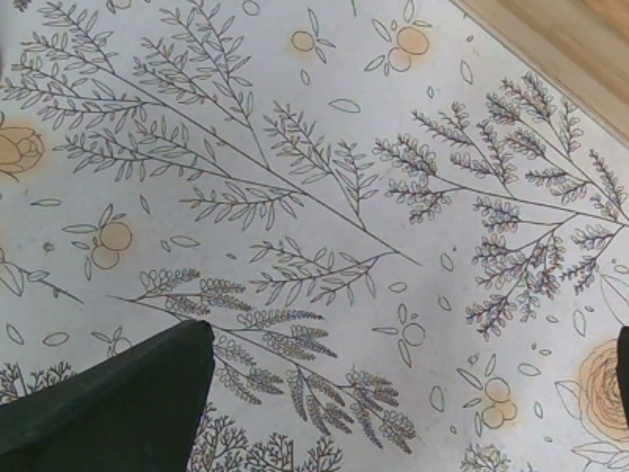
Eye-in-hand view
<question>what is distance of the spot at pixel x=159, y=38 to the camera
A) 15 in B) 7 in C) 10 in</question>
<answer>C)</answer>
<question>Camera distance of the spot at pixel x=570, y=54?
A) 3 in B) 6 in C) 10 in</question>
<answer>C)</answer>
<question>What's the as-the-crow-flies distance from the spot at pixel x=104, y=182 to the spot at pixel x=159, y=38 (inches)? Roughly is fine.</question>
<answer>2 in</answer>
